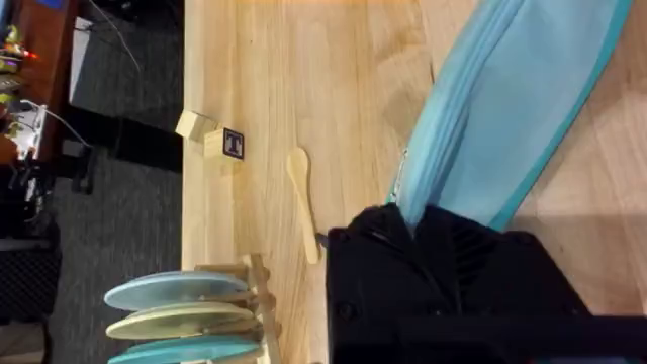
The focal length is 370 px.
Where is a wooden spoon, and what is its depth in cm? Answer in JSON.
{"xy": [301, 202], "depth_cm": 34.1}
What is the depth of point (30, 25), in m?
1.244
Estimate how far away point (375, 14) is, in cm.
33.3
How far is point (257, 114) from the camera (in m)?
0.399
